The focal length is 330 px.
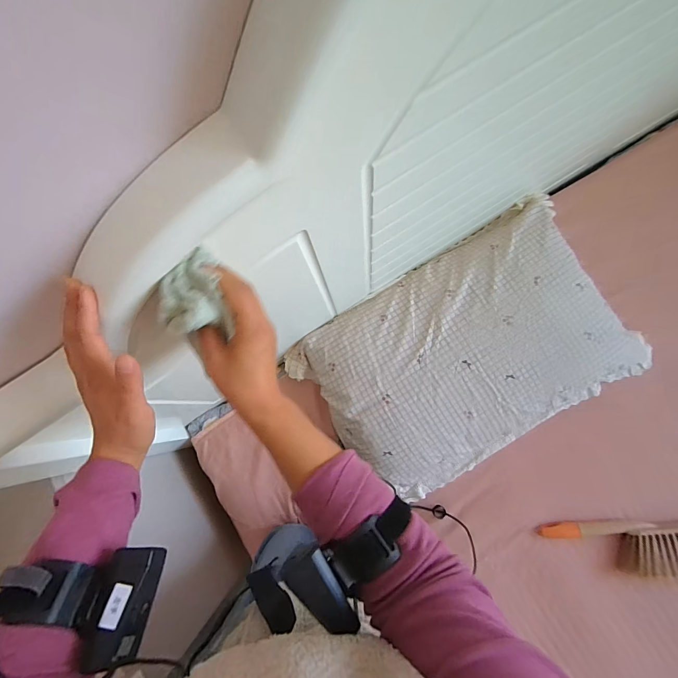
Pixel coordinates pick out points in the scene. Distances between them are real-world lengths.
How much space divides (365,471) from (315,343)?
47.9 centimetres

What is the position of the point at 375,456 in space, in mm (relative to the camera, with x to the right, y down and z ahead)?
(79, 252, 711)

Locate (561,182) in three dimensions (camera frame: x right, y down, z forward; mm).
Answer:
(567, -399, 844)

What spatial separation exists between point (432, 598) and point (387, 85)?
40.8cm

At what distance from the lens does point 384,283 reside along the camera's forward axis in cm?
77.5

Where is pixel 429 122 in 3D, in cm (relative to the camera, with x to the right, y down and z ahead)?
(9.6, -23.0, 35.1)

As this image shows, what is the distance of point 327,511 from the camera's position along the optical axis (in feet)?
0.891

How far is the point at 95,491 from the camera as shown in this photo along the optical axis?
0.264 meters

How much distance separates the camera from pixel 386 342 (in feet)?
2.377

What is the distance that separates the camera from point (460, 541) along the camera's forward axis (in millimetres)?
722

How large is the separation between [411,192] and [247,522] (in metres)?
0.809

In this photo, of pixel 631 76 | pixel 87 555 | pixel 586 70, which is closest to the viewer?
pixel 87 555

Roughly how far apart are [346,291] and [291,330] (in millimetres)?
161

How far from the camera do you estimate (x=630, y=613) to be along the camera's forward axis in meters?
0.708

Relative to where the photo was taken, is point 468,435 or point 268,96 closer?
point 268,96

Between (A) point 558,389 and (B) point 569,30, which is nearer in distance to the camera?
(B) point 569,30

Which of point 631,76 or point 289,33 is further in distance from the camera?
point 631,76

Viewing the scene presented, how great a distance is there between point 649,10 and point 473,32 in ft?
1.063

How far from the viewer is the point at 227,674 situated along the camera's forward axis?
20.4 cm

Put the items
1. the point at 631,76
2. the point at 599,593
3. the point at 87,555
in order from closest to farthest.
1. the point at 87,555
2. the point at 631,76
3. the point at 599,593

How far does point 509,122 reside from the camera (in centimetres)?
46.0

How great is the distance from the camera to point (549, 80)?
419mm

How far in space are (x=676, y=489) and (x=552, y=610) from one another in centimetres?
36.6
